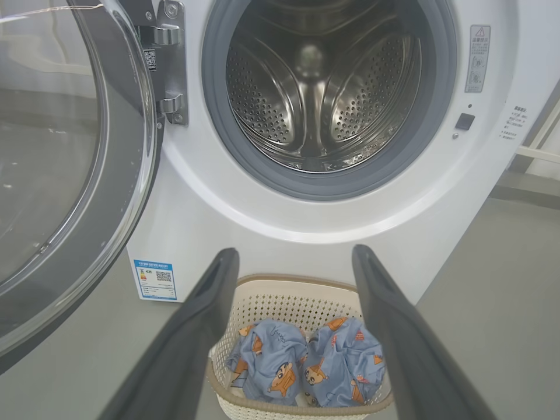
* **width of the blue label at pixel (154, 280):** 2.8 inches
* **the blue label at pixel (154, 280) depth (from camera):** 21.1 inches
